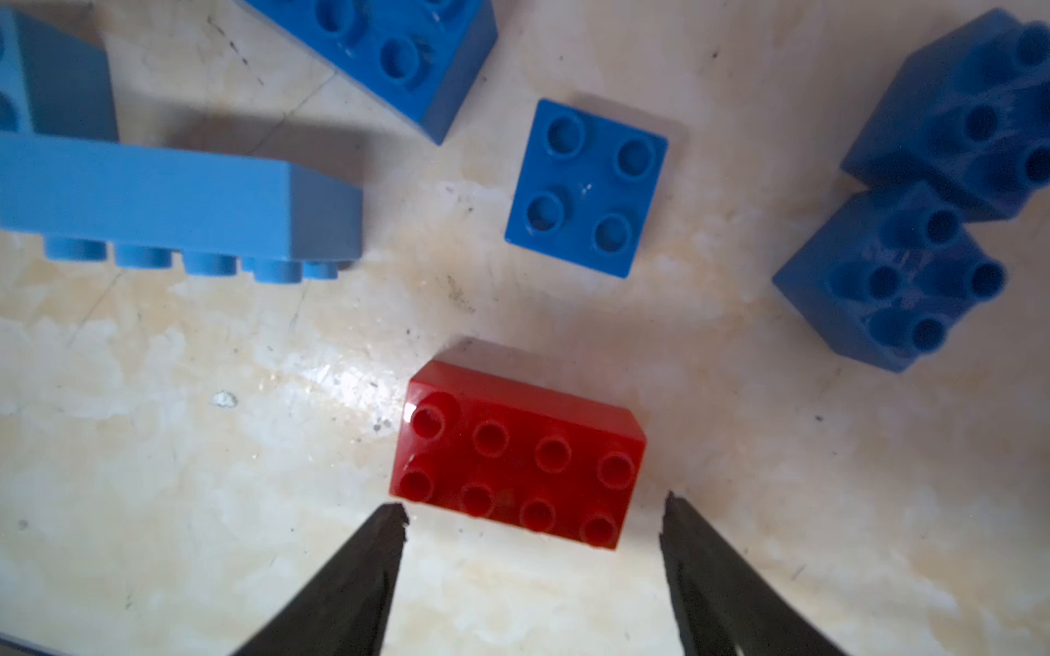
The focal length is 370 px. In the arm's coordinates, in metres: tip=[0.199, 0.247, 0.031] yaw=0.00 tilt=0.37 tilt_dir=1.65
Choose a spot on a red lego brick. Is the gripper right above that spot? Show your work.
Red lego brick: pixel (519, 454)
Going straight down, the gripper lands at: (529, 533)
Error right in the picture ~ -0.003 m
Error up in the picture ~ 0.021 m
Picture right, in the arm's axes = (cos(yaw), sin(yaw)) = (cos(0.00), sin(0.00)) = (1.000, 0.000)
Picture up, in the arm's axes = (-sin(yaw), cos(yaw)) = (0.000, 1.000)
Move = error right * picture right + error up * picture up = -0.003 * (1.000, 0.000) + 0.021 * (0.000, 1.000) = (-0.003, 0.021) m
Goal = tip + move = (0.199, 0.247) + (-0.003, 0.021) = (0.196, 0.268) m
Length of the move = sqrt((-0.003)**2 + 0.021**2) = 0.021 m
Lined up (within 0.02 m)? 0.021 >= 0.02, so no
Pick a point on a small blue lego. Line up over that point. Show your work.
Small blue lego: pixel (592, 165)
Going straight down, the gripper lands at: (529, 533)
Error right in the picture ~ 0.013 m
Error up in the picture ~ 0.086 m
Picture right, in the arm's axes = (cos(yaw), sin(yaw)) = (cos(0.00), sin(0.00)) = (1.000, 0.000)
Picture up, in the arm's axes = (-sin(yaw), cos(yaw)) = (0.000, 1.000)
Move = error right * picture right + error up * picture up = 0.013 * (1.000, 0.000) + 0.086 * (0.000, 1.000) = (0.013, 0.086) m
Goal = tip + move = (0.199, 0.247) + (0.013, 0.086) = (0.212, 0.333) m
Length of the move = sqrt(0.013**2 + 0.086**2) = 0.087 m
Lined up to begin with (within 0.02 m)? 0.087 >= 0.02, so no
